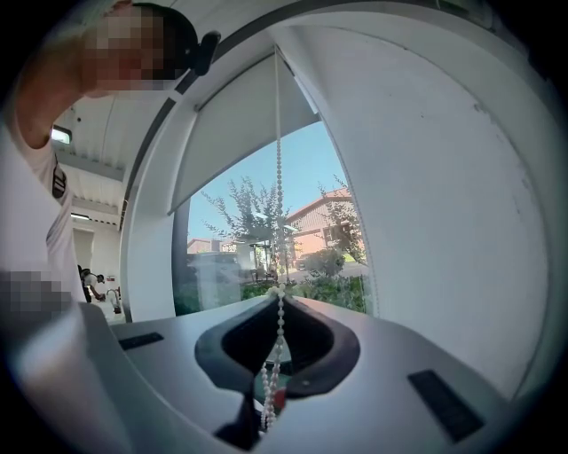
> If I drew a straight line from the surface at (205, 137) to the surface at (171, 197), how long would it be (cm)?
33.3 cm or so.
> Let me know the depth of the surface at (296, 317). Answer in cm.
8.3 cm or so.
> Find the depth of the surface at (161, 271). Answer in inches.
The surface at (161, 271) sits about 17.8 in away.
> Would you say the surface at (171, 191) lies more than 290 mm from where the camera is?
Yep.
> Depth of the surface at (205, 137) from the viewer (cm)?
The camera is 50.7 cm from the surface at (205, 137).
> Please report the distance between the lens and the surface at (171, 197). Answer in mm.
The surface at (171, 197) sits about 545 mm away.
